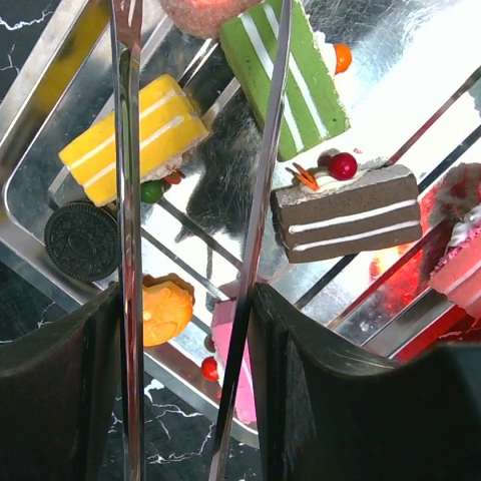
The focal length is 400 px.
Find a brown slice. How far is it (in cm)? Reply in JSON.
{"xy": [349, 214], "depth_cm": 18.4}
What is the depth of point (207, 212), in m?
0.217
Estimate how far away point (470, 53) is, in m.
0.182
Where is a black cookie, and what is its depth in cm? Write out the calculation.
Pixel: (80, 242)
Edge pixels: (75, 200), (89, 282)
Apparent span = √((89 - 75)² + (282 - 200)²) = 83 px
Actual span ≈ 4.7 cm
Depth = focal length · actual span / apparent span = 400 · 4.7 / 83 = 22.7 cm
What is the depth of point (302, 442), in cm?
7.2
